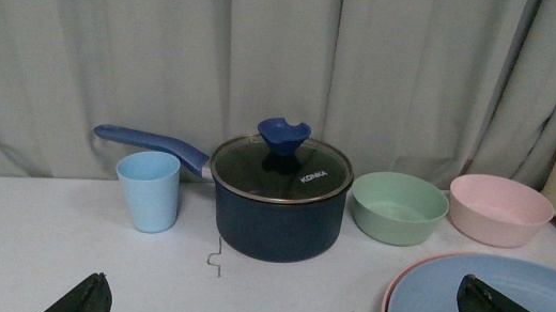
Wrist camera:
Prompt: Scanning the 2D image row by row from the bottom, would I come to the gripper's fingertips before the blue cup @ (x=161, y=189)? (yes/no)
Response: Yes

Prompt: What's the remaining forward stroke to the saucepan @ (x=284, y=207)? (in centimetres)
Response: 30.2 cm

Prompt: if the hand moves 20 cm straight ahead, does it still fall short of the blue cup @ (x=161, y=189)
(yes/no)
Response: Yes

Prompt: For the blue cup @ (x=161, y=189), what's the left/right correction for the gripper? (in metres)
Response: 0.096 m to the left

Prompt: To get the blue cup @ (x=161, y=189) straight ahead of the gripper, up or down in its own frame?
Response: Down

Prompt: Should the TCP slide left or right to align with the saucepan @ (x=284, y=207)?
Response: Right

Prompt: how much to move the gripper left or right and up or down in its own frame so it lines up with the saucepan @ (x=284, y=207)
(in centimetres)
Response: 4.3 cm to the right, then 17.4 cm down

